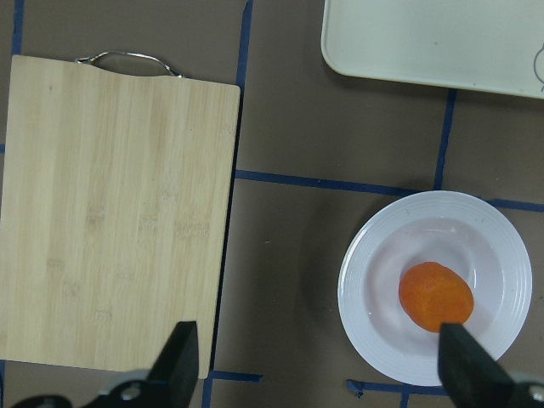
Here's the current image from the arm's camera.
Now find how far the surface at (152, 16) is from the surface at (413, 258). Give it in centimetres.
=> approximately 40.2 centimetres
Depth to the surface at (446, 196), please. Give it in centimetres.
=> approximately 43.1 centimetres
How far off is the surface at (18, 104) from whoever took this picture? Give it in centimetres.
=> approximately 42.5 centimetres
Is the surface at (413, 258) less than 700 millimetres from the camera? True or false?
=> true
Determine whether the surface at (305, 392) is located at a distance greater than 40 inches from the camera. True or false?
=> false
